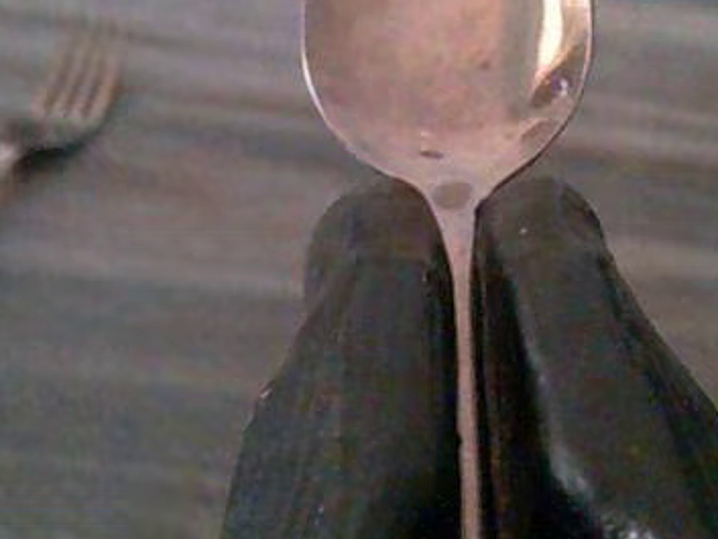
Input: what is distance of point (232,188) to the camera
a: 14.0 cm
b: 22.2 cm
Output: b
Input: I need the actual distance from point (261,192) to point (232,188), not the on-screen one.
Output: 0.8 cm
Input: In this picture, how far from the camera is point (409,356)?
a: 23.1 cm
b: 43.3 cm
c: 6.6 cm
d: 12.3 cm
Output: c
